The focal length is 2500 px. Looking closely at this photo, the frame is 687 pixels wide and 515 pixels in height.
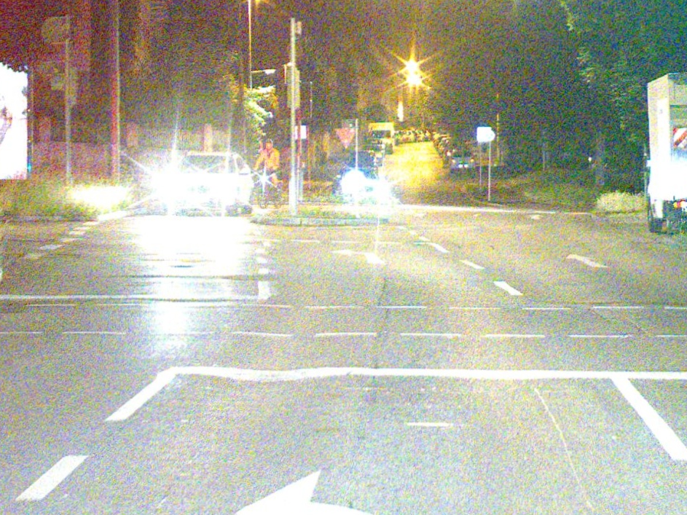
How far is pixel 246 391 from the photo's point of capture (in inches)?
628

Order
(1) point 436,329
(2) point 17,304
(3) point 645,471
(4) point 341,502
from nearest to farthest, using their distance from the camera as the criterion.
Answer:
(4) point 341,502, (3) point 645,471, (1) point 436,329, (2) point 17,304

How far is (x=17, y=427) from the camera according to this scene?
13.9 meters

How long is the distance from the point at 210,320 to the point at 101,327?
154 cm

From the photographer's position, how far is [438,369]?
17523mm

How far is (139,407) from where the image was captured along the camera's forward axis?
48.4 ft

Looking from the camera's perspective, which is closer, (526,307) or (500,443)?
(500,443)

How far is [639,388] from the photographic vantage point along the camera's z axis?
16133mm

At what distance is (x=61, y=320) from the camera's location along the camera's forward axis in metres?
22.9

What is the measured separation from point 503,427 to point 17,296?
1285 cm

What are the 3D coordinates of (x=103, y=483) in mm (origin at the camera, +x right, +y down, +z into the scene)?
(-1095, 1026, 11498)

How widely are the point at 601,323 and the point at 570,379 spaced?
5987 millimetres

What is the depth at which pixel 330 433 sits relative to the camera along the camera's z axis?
526 inches

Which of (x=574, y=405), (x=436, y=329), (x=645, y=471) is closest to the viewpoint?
(x=645, y=471)

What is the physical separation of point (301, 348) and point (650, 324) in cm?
453

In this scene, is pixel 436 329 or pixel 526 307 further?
pixel 526 307

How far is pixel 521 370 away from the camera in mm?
17637

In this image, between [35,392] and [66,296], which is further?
[66,296]

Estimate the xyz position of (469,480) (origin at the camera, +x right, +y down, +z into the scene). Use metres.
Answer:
(0.58, 1.03, 11.60)

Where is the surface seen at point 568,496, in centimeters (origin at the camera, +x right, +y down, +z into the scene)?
(101, 106, 1119)

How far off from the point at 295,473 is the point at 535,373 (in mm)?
5654

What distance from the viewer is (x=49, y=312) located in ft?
78.3

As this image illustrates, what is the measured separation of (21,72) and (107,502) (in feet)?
200
